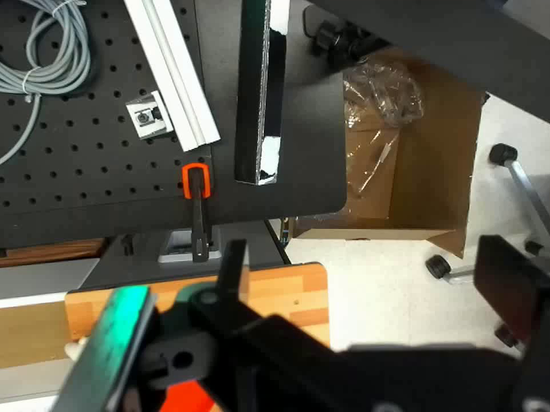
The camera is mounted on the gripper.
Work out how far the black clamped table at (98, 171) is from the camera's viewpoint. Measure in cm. Approx. 46.1 centimeters.
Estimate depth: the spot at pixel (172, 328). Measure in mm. Approx. 111 millimeters.
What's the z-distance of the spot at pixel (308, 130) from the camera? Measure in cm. Approx. 49.7 centimeters.
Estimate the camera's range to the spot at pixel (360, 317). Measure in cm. Approx. 146.8 centimeters.
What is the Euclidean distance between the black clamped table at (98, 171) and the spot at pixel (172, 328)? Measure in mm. Approx. 391 millimeters.
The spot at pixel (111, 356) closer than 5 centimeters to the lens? No.
